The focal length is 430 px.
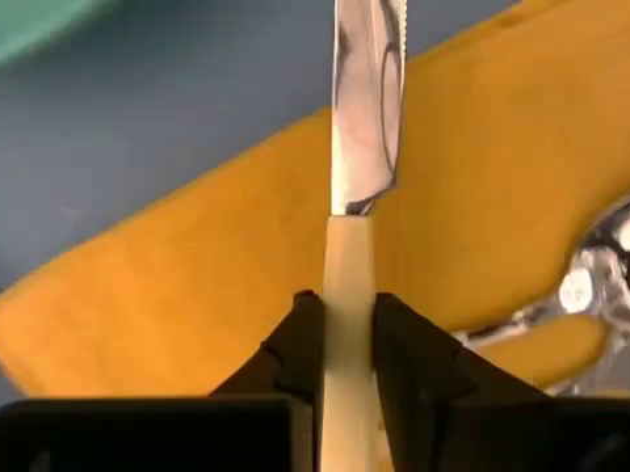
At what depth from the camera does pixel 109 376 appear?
0.132 m

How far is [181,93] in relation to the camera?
4.67 inches

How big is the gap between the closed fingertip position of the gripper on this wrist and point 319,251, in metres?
0.017

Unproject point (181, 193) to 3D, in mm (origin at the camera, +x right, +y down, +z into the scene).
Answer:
(-36, -12, 115)

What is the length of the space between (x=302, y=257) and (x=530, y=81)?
69 mm

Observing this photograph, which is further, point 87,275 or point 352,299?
point 87,275

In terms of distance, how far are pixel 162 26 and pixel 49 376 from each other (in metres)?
0.114

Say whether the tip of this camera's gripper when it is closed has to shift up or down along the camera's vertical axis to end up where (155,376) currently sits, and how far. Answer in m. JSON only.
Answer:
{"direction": "down", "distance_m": 0.025}

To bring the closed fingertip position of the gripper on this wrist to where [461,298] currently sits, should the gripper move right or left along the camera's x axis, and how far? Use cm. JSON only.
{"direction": "right", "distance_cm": 3.1}

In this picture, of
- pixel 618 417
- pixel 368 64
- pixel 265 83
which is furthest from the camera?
pixel 265 83

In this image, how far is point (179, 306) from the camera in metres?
0.122

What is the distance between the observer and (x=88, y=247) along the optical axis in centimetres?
12.2

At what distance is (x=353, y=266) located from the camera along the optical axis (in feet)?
0.320

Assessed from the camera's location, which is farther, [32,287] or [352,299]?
[32,287]

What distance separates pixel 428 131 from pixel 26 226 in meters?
0.130

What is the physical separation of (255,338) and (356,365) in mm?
36

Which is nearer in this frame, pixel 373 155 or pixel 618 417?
pixel 618 417

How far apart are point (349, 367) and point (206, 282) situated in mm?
47

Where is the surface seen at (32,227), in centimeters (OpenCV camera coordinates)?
(-9.4, -0.3, 13.7)

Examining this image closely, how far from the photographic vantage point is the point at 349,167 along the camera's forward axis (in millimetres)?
96

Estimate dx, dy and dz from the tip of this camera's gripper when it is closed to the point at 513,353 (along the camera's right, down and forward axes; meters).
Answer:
(0.045, 0.012, 0.003)

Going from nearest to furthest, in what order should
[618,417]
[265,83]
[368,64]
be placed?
[618,417] < [368,64] < [265,83]

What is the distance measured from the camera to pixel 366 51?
0.092 metres

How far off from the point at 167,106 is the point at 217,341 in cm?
7.0

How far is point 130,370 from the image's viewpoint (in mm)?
131

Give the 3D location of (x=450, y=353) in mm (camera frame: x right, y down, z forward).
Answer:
(23, 20, 72)

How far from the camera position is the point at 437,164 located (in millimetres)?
105
